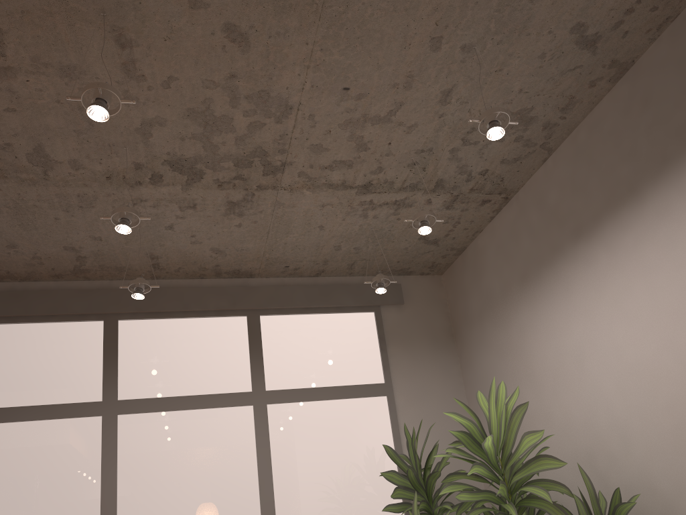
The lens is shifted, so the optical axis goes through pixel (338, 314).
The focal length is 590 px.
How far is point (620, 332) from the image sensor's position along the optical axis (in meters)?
2.99

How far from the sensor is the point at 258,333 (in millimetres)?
4461

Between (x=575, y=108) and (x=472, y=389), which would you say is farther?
(x=472, y=389)

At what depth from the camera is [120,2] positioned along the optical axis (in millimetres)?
2190

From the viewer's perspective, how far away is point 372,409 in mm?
4453

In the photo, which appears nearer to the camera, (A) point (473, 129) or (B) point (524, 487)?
(B) point (524, 487)

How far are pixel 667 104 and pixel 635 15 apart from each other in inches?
16.2

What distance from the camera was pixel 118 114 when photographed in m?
2.74

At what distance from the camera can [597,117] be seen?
310cm

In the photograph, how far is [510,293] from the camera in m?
3.99

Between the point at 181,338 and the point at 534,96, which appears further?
the point at 181,338

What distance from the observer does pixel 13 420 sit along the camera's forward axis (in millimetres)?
3868

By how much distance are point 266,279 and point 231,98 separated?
2.05 m

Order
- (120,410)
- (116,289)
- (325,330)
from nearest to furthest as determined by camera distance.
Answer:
(120,410) < (116,289) < (325,330)

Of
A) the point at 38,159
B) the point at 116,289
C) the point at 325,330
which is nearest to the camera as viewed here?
the point at 38,159

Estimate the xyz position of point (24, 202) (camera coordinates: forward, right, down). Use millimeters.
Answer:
(3305, -1756, -630)

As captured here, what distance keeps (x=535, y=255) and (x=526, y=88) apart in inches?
43.8

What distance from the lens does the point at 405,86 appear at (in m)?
2.79

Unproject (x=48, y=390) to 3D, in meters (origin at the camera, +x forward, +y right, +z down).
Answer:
(3.99, -1.96, 0.51)

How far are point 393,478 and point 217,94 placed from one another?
251cm

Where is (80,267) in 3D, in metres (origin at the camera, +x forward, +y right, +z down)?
(4.12, -1.80, -0.33)

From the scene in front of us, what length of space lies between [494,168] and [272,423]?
2285 mm

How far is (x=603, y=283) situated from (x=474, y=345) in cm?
151
